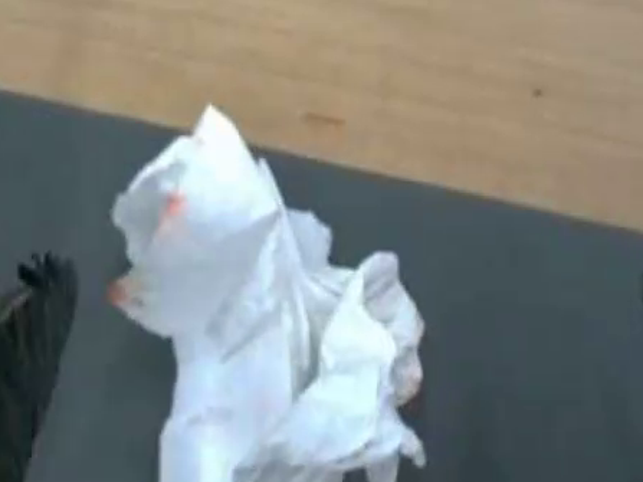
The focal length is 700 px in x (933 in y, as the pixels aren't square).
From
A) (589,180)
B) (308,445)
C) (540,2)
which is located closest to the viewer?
(308,445)

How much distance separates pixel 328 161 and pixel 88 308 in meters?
0.081

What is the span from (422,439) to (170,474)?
60mm

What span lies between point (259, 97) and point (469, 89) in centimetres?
7.5

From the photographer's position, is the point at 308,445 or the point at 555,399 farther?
the point at 555,399

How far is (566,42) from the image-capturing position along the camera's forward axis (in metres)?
0.276

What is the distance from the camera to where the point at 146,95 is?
21.5 cm

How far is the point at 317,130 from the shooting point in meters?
0.221

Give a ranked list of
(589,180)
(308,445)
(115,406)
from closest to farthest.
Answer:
(308,445) → (115,406) → (589,180)

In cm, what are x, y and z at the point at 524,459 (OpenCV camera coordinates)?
(4.8, 3.9, 16.6)

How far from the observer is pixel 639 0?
30.5 centimetres

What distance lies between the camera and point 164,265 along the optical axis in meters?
0.129

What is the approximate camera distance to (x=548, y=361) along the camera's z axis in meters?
0.183

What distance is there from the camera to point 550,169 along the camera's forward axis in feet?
0.752

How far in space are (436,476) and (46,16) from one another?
16.7cm

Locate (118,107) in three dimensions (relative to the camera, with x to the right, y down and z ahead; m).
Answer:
(-0.061, -0.030, 0.210)

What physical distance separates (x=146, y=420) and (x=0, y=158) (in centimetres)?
7.5

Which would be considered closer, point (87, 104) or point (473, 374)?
point (473, 374)

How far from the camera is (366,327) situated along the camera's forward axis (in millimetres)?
124

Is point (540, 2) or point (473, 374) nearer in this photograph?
point (473, 374)

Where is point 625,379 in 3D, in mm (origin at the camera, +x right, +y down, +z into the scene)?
(80, 28, 185)

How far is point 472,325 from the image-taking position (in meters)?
0.185

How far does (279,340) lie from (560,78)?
0.174 metres
